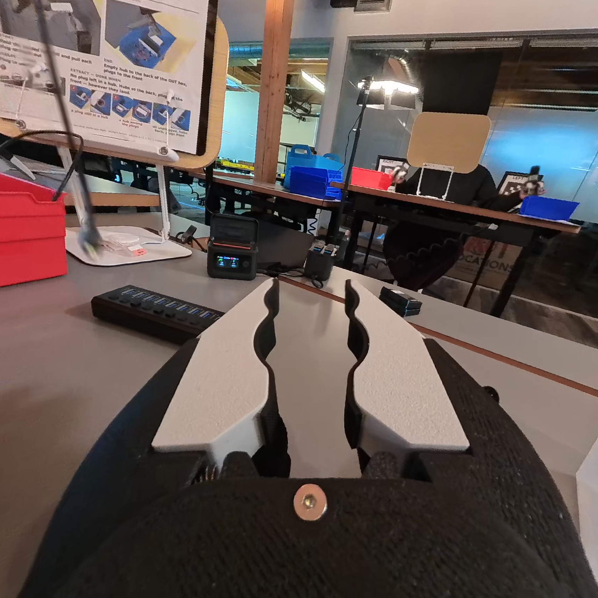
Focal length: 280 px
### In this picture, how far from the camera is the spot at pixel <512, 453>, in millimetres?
58 millimetres

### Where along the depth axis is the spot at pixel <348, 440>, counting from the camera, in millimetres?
186 millimetres

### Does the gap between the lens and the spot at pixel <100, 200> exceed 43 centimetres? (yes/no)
yes

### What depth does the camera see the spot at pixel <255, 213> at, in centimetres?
277.1 centimetres

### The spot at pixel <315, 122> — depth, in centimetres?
431.7 centimetres

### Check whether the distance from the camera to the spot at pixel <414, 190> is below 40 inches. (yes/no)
no

